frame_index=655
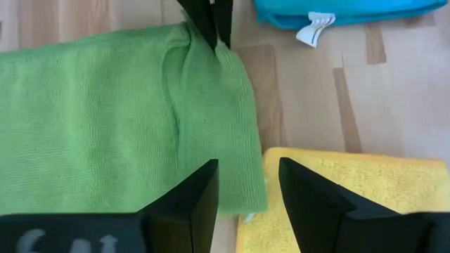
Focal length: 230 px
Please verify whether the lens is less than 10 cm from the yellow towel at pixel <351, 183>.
no
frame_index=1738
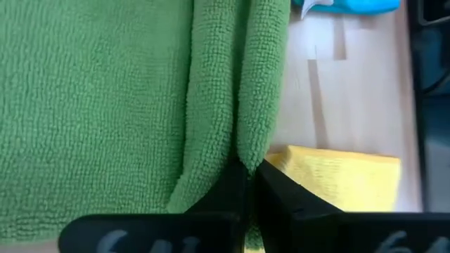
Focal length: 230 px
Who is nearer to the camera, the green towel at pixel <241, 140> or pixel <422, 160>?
green towel at pixel <241, 140>
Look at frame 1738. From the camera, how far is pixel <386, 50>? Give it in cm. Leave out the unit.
20.2
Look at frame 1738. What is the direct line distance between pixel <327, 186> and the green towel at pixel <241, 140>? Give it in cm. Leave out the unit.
10.1
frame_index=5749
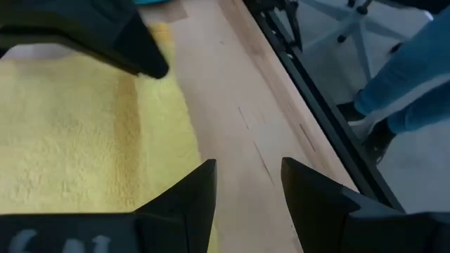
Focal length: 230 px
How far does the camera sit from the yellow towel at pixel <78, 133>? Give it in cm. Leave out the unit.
16.1
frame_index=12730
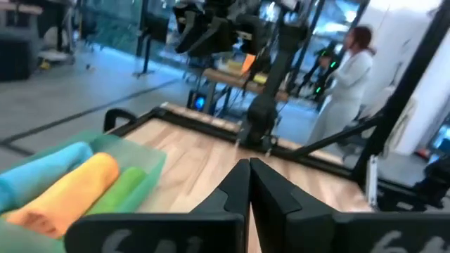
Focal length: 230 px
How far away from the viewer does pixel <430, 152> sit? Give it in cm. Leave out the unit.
419.9
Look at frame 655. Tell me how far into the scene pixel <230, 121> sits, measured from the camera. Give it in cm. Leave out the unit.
17.0
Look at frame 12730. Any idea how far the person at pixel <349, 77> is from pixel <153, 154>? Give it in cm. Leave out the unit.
214.2
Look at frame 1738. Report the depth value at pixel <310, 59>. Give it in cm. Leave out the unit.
16.0
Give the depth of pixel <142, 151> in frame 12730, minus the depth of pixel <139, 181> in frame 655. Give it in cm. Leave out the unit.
32.2
